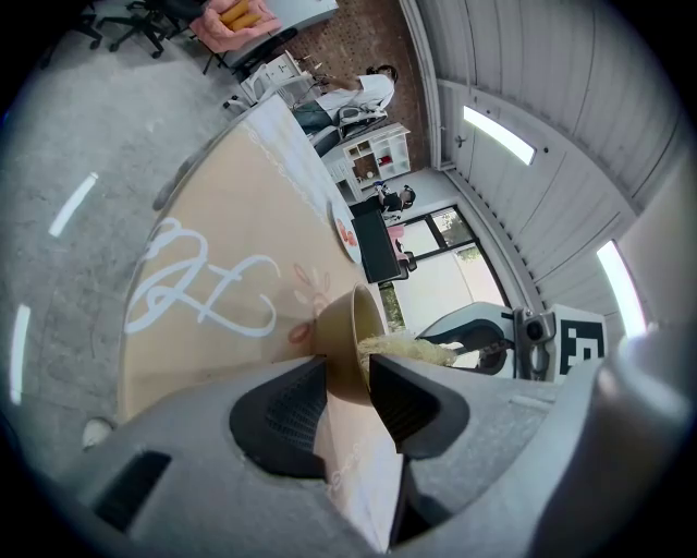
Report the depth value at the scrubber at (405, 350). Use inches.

5.3 in.

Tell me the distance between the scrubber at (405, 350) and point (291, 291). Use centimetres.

11.2 cm.

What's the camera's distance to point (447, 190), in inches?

116.5 in.

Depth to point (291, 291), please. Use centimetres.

13.4 cm.

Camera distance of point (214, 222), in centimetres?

7.7 cm.

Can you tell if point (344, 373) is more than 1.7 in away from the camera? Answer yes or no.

Yes.

